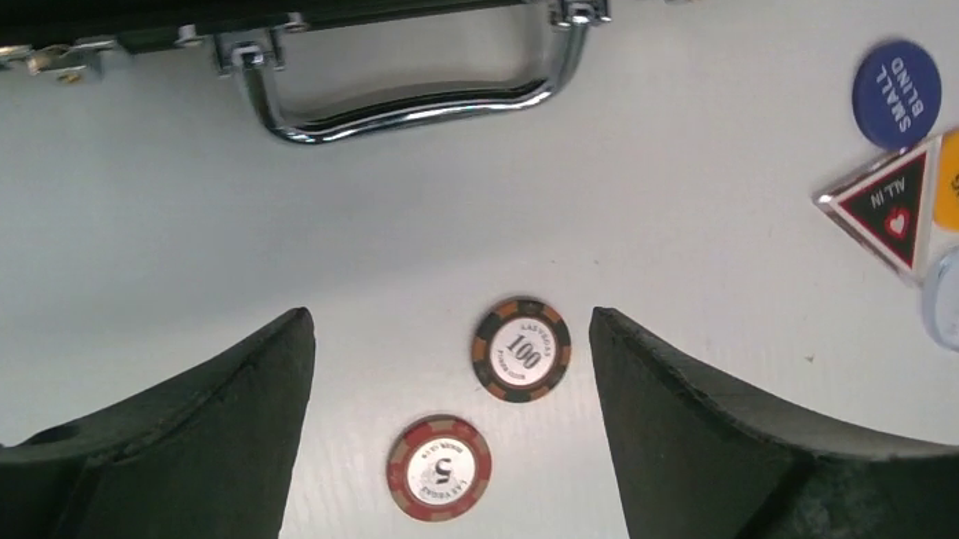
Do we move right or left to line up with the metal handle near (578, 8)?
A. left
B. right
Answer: B
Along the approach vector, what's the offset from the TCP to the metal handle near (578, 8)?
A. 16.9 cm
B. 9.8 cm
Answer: B
